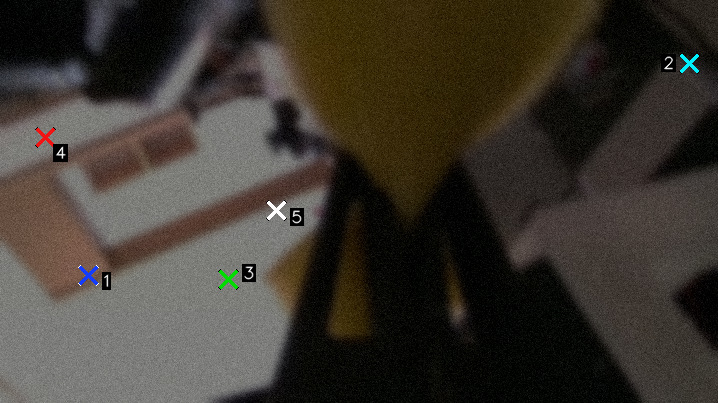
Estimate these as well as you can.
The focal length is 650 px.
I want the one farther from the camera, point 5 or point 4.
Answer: Point 5.
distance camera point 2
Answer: 0.47 m.
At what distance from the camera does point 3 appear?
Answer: 4.49 m.
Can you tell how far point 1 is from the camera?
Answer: 4.54 m.
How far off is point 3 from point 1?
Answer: 1.03 m.
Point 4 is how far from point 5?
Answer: 1.66 m.
